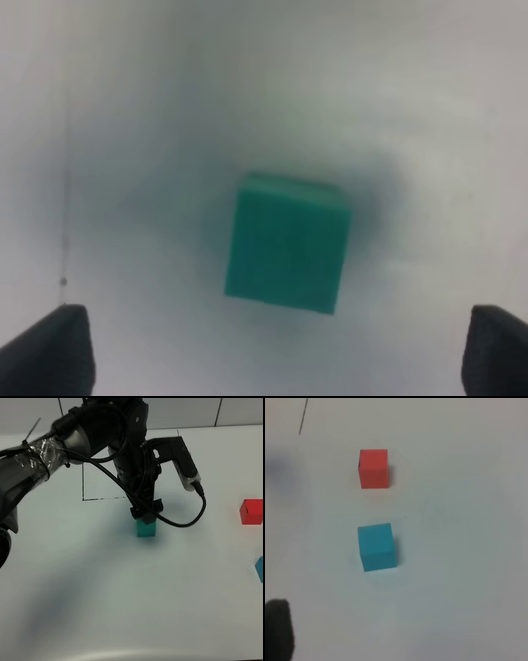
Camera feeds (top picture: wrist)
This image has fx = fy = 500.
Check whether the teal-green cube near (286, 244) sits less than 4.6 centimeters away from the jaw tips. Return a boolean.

false

